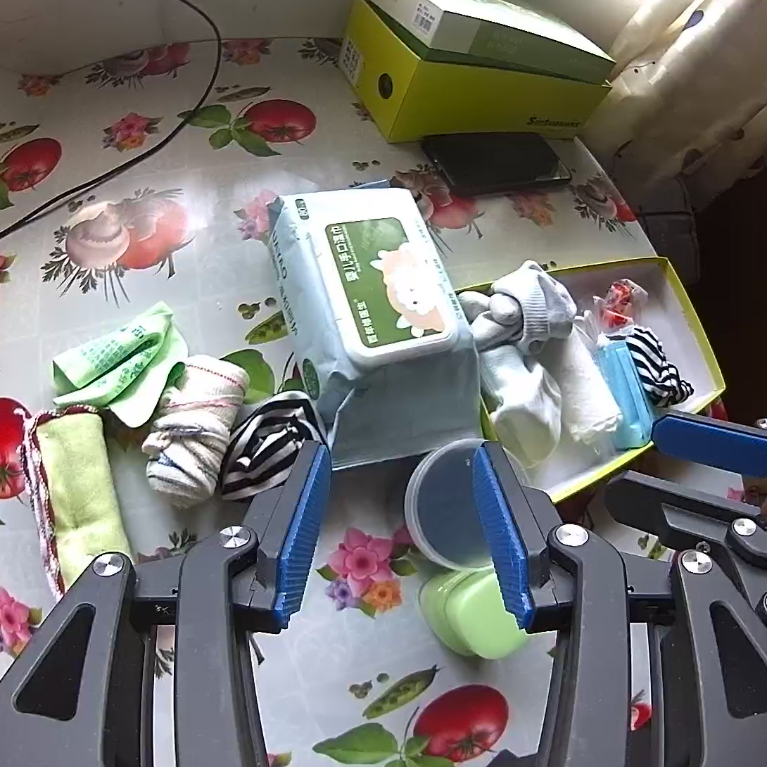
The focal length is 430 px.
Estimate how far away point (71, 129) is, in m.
0.286
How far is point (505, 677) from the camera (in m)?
0.224
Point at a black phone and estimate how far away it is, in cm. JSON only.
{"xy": [484, 162], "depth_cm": 39.3}
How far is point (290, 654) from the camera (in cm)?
20.1
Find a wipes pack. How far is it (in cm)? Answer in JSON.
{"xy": [386, 358], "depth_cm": 21.9}
